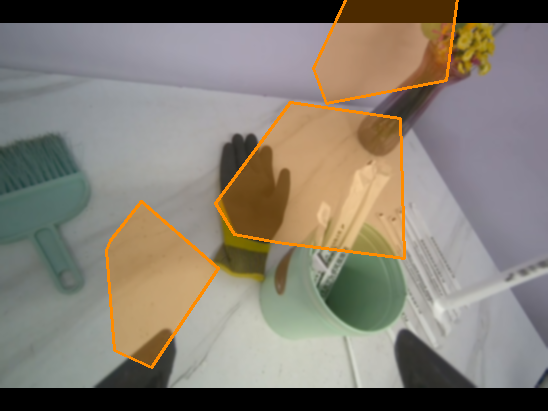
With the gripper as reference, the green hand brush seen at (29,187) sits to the left.
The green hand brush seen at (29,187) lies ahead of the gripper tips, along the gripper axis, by 0.181 m.
